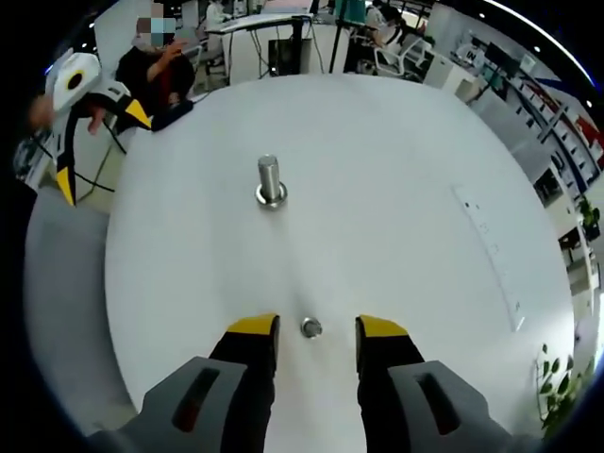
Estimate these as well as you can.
depth to the large bolt located at (271, 184): 19.6 cm.
the small bolt located at (310, 327) depth (from camera): 17.8 cm.
more distant: point (390, 331) or point (463, 231): Point (463, 231).
the small bolt located at (310, 327) → point (303, 217) length: 12.0 cm.
